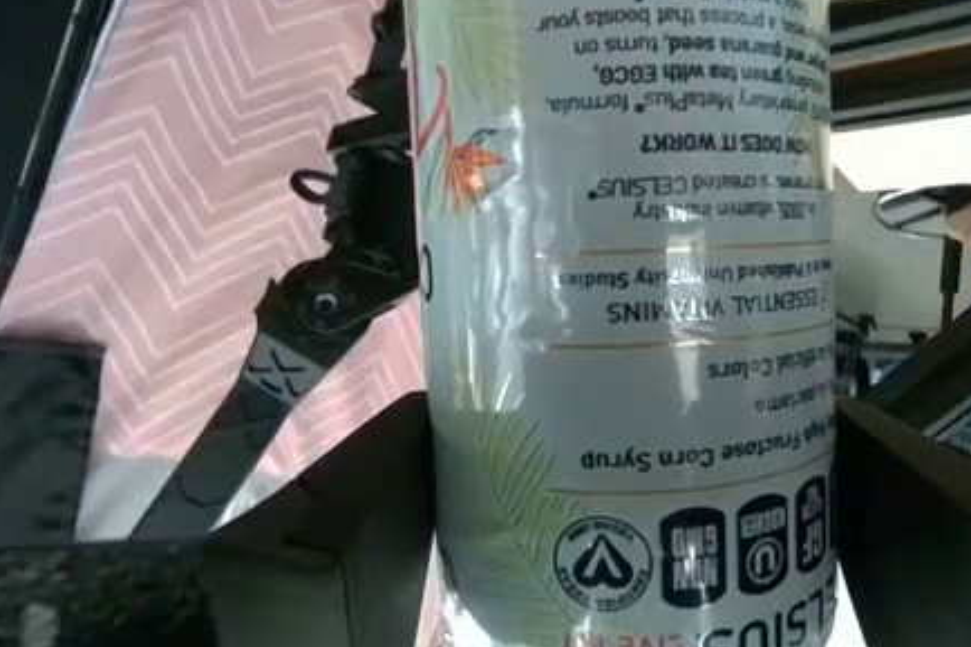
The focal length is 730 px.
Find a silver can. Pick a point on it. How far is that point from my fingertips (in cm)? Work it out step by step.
Where the fingertips would meet: at (641, 426), depth ≈ 10.9 cm
Silver can: at (618, 303), depth ≈ 7.8 cm
Ahead = object depth − fingertip depth = 7.8 − 10.9 = -3.1 cm
Right of the fingertips ≈ -0.6 cm
Down from the fingertips ≈ -1.8 cm
Total distance = √(ahead² + right² + down²) = √((-3.1)² + (-0.6)² + (-1.8)²) = 3.6 cm
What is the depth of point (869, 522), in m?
0.088
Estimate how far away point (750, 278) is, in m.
0.080
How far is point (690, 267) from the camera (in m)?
0.078
